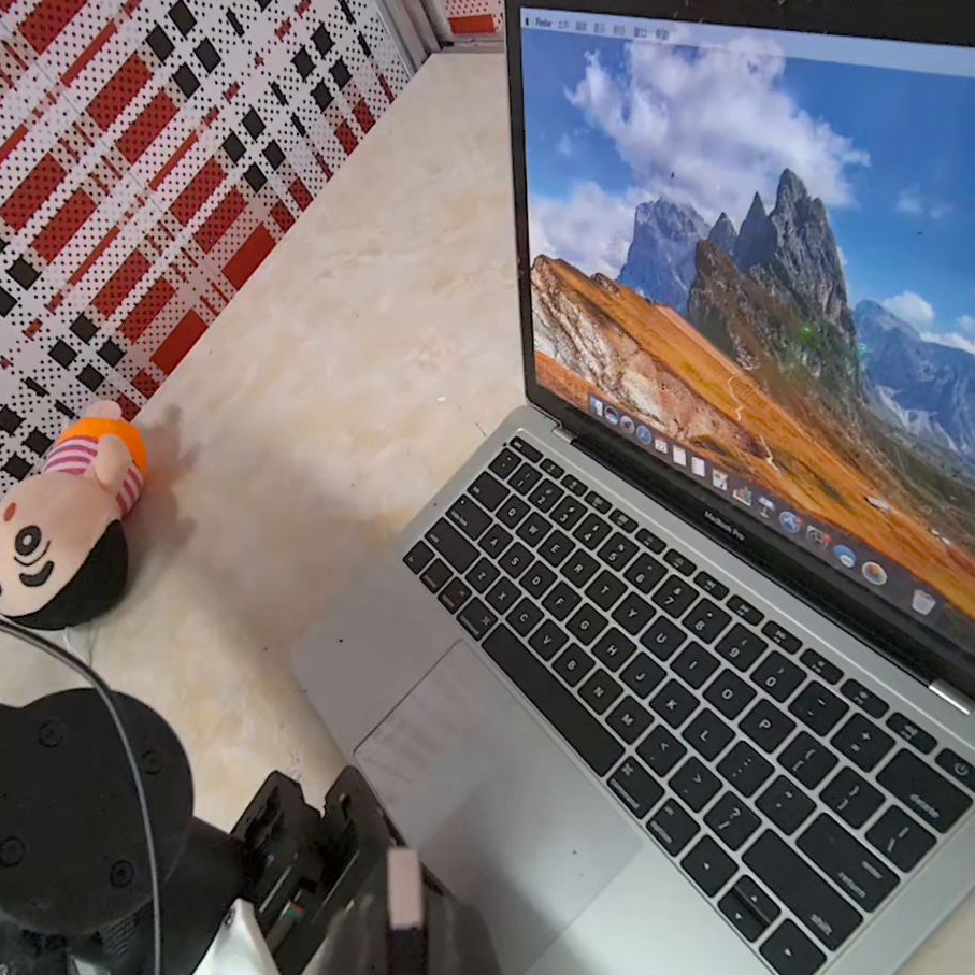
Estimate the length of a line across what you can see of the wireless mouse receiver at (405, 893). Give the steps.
Real size ≈ 1.1 cm
Opposite edges: (404, 847), (406, 929)
Size in the image = √((406 - 404)² + (929 - 847)²) = 82 px
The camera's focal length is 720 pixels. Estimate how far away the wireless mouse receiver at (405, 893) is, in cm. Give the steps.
Depth = focal length × real size / size in the image = 720 × 1.1 / 82 = 9.7 cm
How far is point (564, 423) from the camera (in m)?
0.429
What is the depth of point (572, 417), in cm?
42.0
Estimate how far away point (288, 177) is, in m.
0.771
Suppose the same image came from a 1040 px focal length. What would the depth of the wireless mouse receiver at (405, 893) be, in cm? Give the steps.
Depth = focal length × real size / size in the image = 1040 × 1.1 / 82 = 14.0 cm
